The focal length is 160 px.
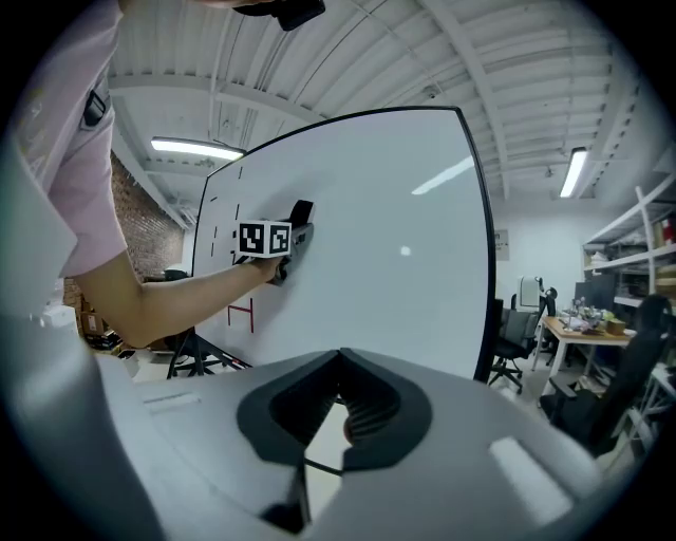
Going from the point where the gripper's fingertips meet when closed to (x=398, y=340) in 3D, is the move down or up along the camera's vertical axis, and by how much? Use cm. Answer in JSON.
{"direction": "down", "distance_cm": 10.7}

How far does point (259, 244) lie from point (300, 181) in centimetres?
30.3

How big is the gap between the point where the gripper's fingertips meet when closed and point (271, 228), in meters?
0.22

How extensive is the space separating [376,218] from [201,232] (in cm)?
84.3

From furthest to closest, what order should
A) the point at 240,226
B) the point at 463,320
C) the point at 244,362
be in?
the point at 244,362
the point at 463,320
the point at 240,226

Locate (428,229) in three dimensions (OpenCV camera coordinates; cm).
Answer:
(19.9, -9.2, 32.3)

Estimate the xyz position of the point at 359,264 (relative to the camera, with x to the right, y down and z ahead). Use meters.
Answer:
(0.049, -0.015, 0.375)

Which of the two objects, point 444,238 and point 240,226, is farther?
point 444,238

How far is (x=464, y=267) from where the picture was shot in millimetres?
293

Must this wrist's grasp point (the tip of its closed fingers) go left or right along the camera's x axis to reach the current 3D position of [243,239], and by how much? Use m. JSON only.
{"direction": "left", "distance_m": 0.160}

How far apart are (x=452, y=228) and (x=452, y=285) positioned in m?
0.13

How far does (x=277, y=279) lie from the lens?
350 millimetres

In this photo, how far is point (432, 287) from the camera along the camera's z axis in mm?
316

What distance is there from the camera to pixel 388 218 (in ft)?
1.16

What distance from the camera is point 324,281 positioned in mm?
404

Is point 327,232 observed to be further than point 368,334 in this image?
Yes

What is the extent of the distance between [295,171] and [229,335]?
2.147 ft

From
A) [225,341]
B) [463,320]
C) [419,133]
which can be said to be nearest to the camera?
[463,320]

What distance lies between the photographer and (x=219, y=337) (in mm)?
567

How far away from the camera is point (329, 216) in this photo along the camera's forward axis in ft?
1.33

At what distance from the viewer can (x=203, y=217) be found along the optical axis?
2.150 ft

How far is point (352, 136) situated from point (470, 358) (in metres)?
0.67

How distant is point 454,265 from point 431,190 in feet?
0.59

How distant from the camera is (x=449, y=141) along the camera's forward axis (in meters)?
0.30

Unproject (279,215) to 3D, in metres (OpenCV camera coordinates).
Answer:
(-0.186, -0.175, 0.466)

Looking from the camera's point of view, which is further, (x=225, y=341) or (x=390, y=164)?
(x=225, y=341)

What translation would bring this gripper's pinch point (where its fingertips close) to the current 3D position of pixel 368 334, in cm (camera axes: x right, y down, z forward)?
(7.6, 9.8, 25.4)
